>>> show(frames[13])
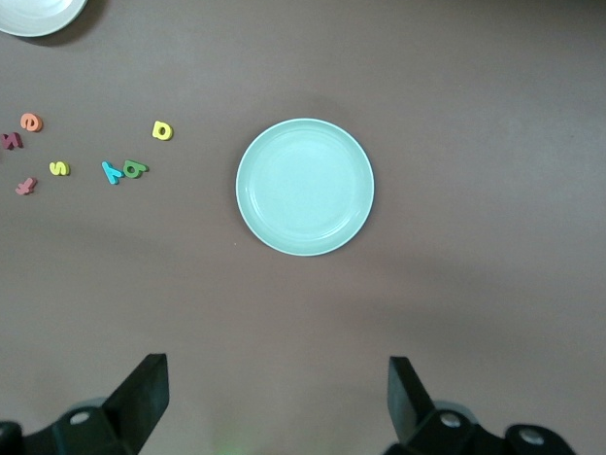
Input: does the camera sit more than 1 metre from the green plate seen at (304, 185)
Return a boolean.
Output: False
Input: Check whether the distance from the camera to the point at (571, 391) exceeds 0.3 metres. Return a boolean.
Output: True
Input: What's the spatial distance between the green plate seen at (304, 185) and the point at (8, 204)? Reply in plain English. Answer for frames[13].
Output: Straight-line distance, the green plate seen at (304, 185) to the point at (8, 204): 0.468 metres.
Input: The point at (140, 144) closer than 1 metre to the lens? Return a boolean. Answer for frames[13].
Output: True
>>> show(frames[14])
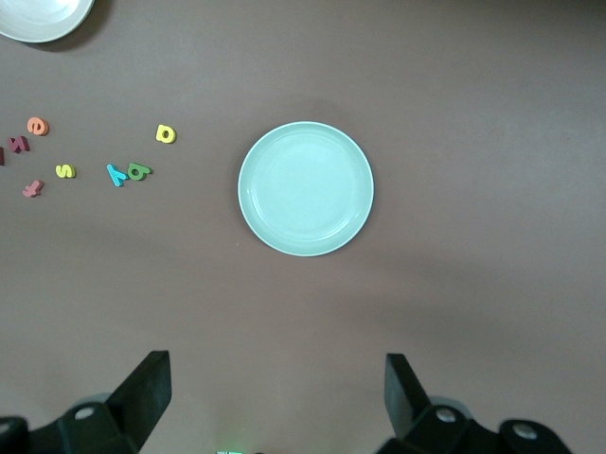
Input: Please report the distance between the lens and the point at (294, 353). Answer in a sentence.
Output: From where the picture was taken, the point at (294, 353) is about 0.625 metres away.
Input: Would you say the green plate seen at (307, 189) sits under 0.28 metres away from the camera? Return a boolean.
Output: False
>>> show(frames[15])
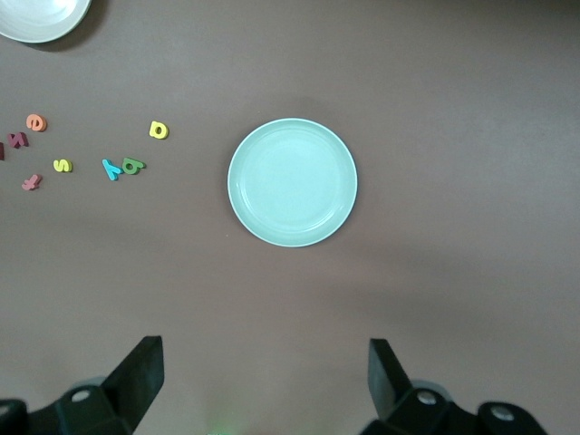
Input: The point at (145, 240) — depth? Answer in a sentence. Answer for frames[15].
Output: Looking through the camera, the point at (145, 240) is about 0.594 metres away.
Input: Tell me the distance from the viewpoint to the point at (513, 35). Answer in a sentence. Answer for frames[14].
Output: The image puts the point at (513, 35) at a depth of 0.508 metres.
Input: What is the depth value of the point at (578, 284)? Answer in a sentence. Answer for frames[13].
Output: Judging by eye, the point at (578, 284) is 0.584 metres from the camera.
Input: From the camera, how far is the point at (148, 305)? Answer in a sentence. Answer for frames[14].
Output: The distance from the camera to the point at (148, 305) is 0.615 metres.
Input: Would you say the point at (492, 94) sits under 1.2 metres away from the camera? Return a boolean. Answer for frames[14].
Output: True
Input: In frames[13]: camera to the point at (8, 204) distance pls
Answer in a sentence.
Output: Relative to the camera, the point at (8, 204) sits at a depth of 0.590 metres.
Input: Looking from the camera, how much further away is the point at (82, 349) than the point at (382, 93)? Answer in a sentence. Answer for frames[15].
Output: The point at (82, 349) sits deeper in the scene than the point at (382, 93), by 0.112 metres.
